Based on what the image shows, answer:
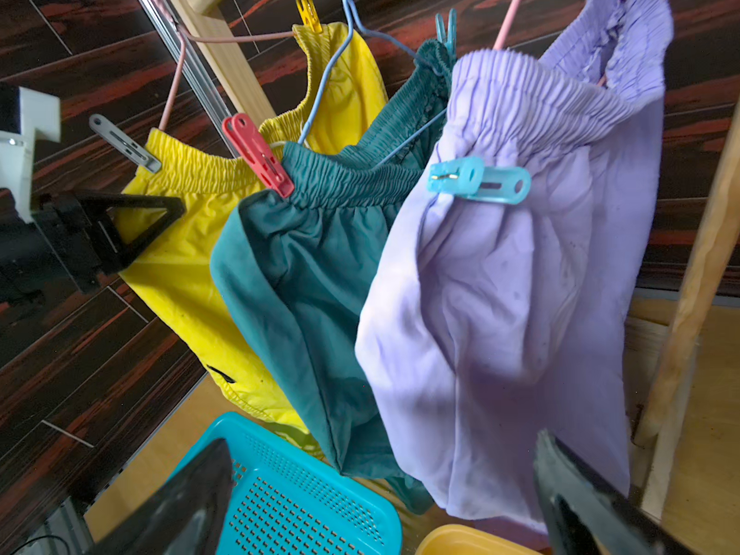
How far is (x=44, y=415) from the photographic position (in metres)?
0.61

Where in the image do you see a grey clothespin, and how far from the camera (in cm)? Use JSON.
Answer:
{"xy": [125, 144], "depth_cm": 27.1}

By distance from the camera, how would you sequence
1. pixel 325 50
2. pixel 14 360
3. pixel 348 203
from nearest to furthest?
1. pixel 348 203
2. pixel 325 50
3. pixel 14 360

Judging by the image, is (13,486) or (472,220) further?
(13,486)

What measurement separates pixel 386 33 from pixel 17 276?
0.51m

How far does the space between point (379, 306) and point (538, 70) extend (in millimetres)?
123

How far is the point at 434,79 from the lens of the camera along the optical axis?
0.36 meters

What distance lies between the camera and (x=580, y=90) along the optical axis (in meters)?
0.15

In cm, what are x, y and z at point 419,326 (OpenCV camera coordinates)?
(2.2, 2.0, 13.6)

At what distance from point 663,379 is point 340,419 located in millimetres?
297

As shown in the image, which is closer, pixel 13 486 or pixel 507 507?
pixel 507 507

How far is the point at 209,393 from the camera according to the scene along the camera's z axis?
0.72 meters

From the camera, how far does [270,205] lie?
21.8cm

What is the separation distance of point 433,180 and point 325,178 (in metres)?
0.10

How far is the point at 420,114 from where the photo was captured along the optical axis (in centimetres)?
35.7

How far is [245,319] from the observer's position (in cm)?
22.3

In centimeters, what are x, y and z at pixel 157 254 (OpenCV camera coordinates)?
(-20.5, -2.1, 30.3)

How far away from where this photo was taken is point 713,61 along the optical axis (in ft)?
1.02

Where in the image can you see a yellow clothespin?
[307, 12]
